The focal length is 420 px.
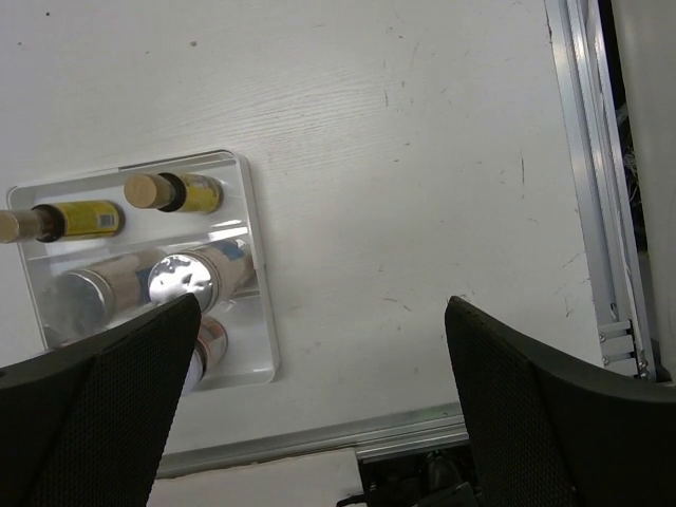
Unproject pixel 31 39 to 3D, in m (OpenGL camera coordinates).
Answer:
(-0.358, 0.257, -0.477)

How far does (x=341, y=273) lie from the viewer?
0.491 m

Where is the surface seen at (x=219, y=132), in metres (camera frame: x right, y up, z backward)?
(-0.138, 0.148, -0.479)

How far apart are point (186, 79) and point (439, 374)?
0.458 m

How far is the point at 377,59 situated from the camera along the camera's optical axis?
1.509 feet

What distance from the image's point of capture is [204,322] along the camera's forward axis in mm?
484

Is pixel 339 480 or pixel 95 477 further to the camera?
pixel 339 480

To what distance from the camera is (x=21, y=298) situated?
517 mm

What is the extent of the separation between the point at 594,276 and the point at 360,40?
0.382 meters

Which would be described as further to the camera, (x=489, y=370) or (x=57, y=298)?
(x=57, y=298)

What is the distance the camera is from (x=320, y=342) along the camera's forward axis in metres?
0.502

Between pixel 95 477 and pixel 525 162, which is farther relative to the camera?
pixel 525 162

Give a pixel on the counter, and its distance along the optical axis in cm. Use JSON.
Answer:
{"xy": [421, 158], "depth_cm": 47.0}

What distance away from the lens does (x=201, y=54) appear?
1.541 feet

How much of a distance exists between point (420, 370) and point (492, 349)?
41.5cm

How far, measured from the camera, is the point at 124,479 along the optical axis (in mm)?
100

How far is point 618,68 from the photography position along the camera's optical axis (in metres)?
0.457

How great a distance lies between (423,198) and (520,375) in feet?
1.320
